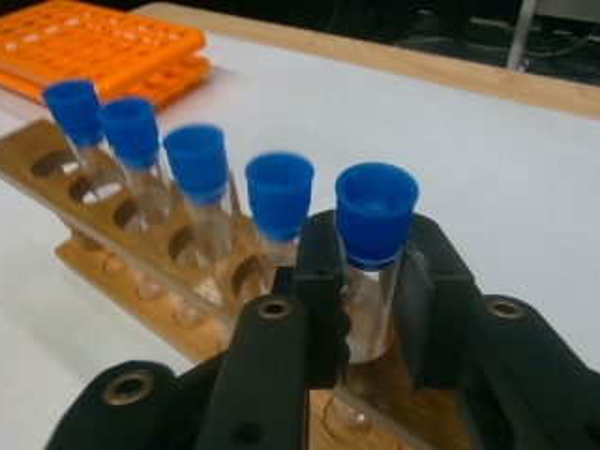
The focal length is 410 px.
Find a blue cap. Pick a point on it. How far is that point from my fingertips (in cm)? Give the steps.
Where the fingertips would meet: pixel (357, 255), depth ≈ 11.2 cm
Blue cap: pixel (280, 173), depth ≈ 8.5 cm
Forward = object depth - fingertip depth = 8.5 - 11.2 = -2.7 cm
Right of the fingertips ≈ -1.8 cm
Down from the fingertips ≈ -1.9 cm
Distance = √(forward² + right² + down²) = √((-2.7)² + (-1.8)² + (-1.9)²) = 3.8 cm
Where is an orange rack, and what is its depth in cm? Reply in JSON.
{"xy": [62, 40], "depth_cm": 38.0}
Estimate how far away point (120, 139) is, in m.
0.123
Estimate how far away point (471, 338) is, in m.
0.071
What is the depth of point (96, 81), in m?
0.314
